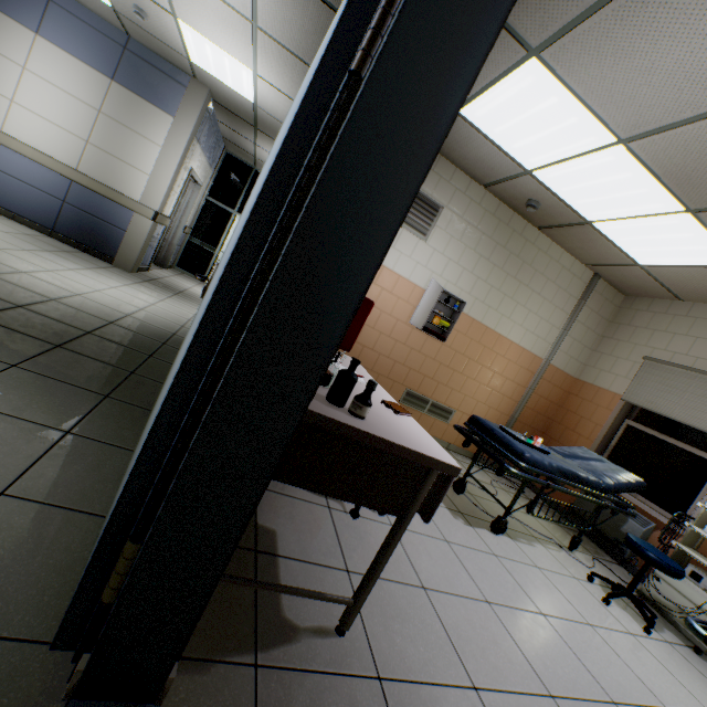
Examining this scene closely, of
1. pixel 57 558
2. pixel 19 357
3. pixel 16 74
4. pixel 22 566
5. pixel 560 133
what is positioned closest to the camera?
pixel 22 566

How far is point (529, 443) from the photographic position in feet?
10.9

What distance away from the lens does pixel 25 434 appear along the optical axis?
163 cm

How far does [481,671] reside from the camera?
5.35 ft

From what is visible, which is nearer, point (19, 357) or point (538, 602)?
point (19, 357)

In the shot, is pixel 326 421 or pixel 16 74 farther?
pixel 16 74

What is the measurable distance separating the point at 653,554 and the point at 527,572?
1051mm

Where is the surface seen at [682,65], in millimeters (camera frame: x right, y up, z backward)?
(1878, 1644, -2020)

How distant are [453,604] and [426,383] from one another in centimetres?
314

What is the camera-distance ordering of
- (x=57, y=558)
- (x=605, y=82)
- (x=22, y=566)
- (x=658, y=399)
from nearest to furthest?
(x=22, y=566), (x=57, y=558), (x=605, y=82), (x=658, y=399)

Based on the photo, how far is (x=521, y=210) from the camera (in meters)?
4.48

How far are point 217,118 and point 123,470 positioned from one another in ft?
24.8

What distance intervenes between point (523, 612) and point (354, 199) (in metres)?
2.69

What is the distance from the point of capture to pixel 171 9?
409 cm

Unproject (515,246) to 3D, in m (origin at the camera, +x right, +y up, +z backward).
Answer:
(2.17, 1.43, -4.75)

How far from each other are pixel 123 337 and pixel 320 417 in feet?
9.69

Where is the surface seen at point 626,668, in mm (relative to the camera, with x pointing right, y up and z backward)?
(1713, -1976, -2215)

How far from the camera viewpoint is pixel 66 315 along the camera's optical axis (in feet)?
10.2

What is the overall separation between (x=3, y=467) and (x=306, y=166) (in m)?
1.69

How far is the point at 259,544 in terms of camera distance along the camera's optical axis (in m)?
1.70

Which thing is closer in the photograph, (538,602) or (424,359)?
(538,602)

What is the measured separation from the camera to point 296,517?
2.03 meters

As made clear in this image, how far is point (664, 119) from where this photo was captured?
2.38 m
